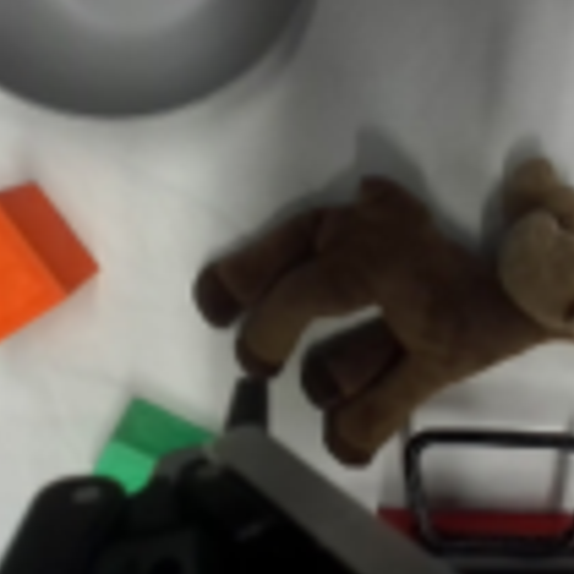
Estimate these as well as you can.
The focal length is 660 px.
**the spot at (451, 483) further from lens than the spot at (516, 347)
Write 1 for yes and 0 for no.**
1

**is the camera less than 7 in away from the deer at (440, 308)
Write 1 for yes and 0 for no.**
0

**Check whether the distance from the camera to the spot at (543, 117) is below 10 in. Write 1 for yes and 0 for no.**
0

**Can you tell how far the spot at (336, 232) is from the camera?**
Roughly 12.1 in.

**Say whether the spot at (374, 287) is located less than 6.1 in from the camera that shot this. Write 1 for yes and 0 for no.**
0

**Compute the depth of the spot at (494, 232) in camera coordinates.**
About 13.7 in from the camera.

